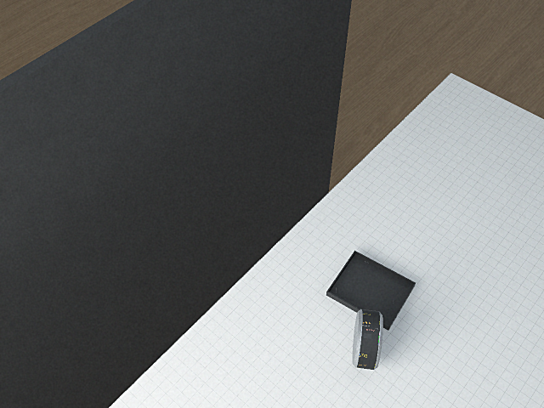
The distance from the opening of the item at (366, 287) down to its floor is 1.1 cm.
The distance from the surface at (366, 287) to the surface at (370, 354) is 15.8 cm.
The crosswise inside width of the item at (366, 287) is 9.0 cm.
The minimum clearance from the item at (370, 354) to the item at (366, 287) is 1.4 cm.
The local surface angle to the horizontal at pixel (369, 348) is 43 deg.
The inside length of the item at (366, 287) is 10.9 cm.
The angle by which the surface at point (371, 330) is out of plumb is 83 deg.
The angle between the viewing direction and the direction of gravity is 37 deg.
